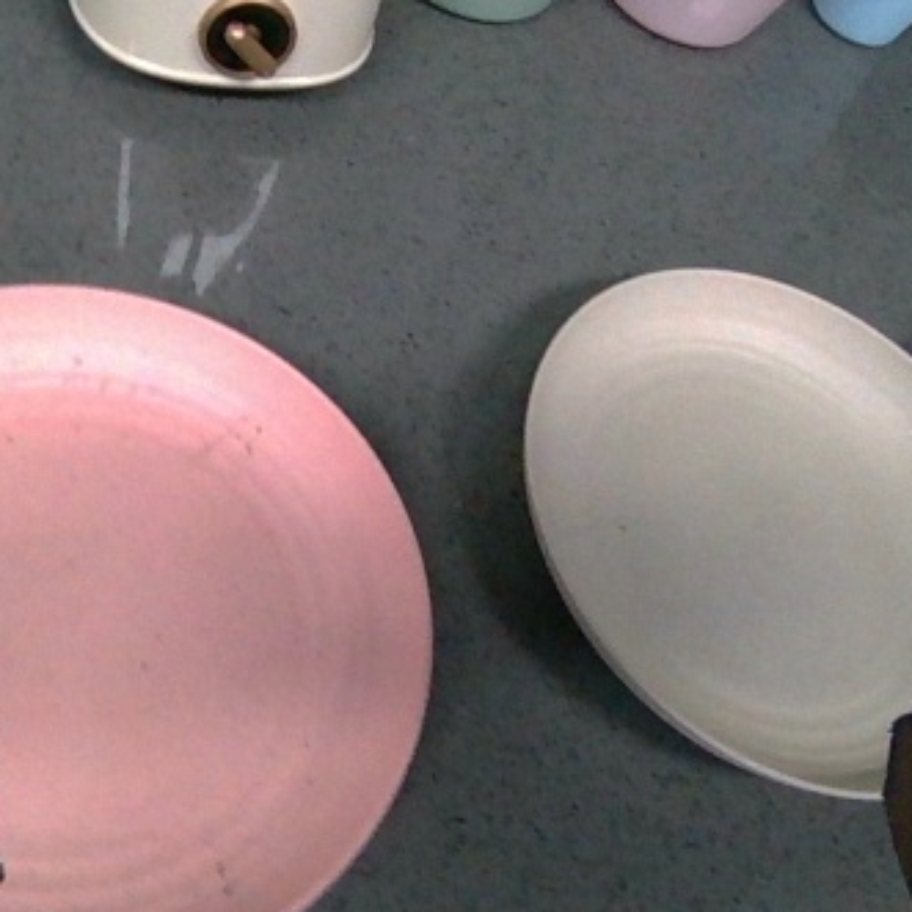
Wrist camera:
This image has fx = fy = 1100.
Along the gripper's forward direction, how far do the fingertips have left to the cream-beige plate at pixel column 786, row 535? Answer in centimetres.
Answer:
28.5cm
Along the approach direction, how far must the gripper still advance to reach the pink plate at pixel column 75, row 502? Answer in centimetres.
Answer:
23.9cm
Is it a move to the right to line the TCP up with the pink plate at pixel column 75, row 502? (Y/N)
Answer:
N
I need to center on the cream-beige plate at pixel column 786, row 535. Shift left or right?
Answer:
right
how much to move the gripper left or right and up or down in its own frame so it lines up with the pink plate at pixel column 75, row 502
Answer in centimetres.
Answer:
left: 9.5cm, down: 11.5cm
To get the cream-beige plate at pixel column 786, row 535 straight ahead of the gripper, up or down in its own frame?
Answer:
down
